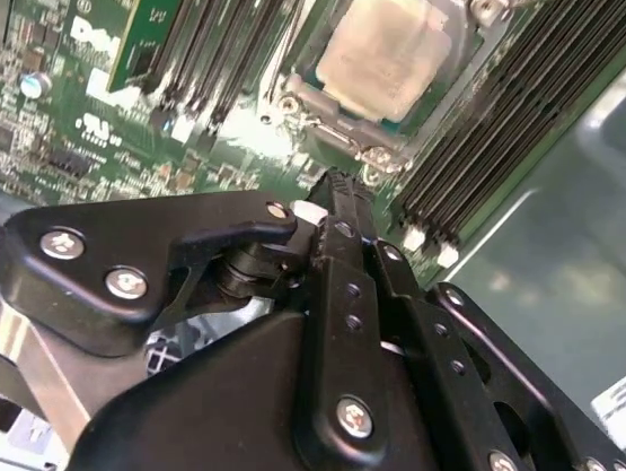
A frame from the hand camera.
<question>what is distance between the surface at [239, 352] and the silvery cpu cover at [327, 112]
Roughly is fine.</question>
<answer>136 mm</answer>
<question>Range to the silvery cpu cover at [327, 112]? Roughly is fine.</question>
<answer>187 mm</answer>
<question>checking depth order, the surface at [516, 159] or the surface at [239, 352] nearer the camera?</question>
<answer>the surface at [239, 352]</answer>
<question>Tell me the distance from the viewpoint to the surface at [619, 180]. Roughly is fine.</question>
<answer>167 mm</answer>
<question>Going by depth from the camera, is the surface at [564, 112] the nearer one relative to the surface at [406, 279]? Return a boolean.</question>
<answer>false</answer>
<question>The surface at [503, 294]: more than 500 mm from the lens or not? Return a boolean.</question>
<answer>false</answer>
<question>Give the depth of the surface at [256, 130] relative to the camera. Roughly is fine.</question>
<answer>197 mm</answer>
